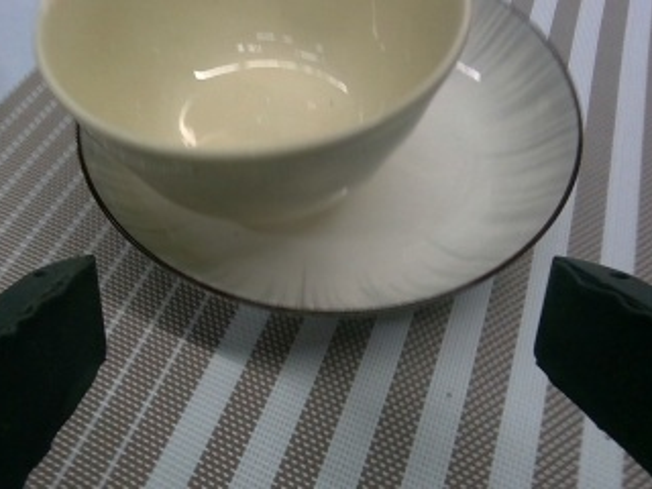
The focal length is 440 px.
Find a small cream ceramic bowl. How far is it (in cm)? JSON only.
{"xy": [253, 98], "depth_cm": 18.7}
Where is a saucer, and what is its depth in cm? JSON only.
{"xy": [461, 202], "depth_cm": 16.3}
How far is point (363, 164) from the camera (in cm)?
11.7
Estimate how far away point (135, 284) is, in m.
0.16
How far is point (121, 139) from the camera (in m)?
0.10
